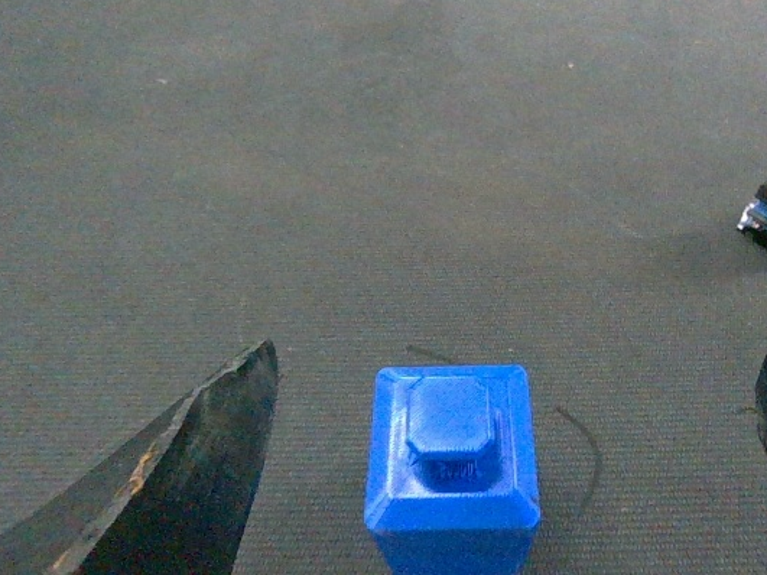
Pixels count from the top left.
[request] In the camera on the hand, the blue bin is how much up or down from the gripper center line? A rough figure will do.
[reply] 6 cm down.
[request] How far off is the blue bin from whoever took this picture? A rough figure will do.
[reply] 14 cm.
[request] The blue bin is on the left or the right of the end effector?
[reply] Left.
